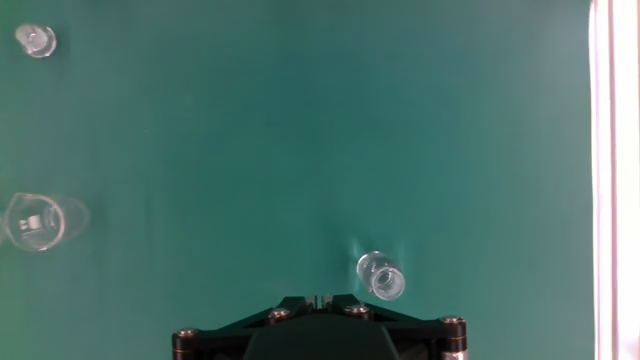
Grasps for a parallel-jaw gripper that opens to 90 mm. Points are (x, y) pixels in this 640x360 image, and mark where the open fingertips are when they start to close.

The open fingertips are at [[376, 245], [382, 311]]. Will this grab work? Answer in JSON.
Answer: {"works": true}

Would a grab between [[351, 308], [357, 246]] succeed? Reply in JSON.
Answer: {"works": false, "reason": "slips"}

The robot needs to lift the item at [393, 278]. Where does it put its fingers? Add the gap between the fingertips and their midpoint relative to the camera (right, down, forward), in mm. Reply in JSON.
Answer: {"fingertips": [[359, 294], [402, 258]], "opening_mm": 65, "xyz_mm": [66, 104, 520]}

